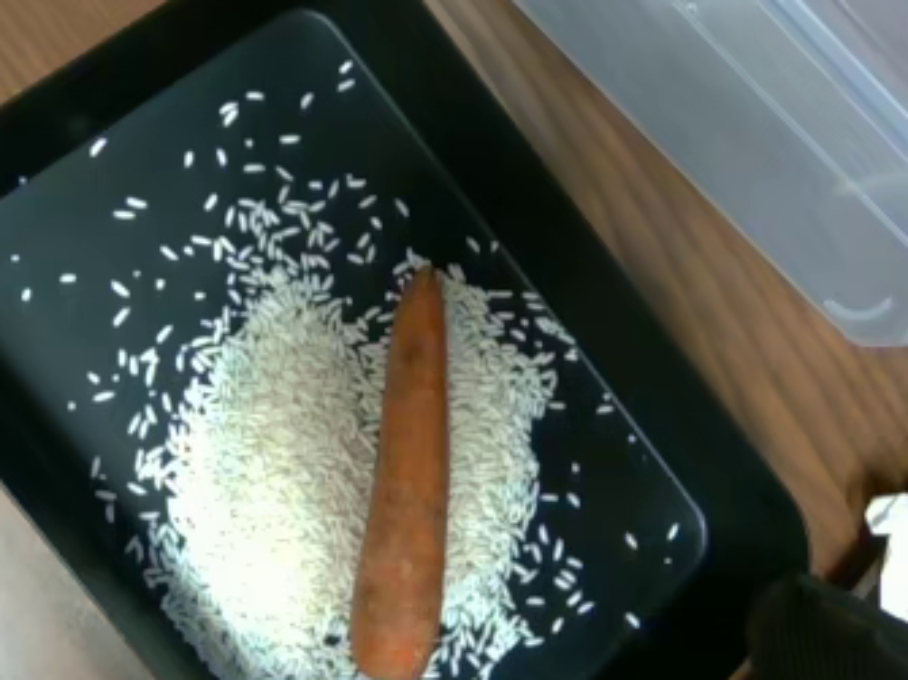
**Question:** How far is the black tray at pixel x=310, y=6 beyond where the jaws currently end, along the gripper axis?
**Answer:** 0.250 meters

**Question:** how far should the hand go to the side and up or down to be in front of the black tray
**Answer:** left 0.008 meters; up 0.034 meters

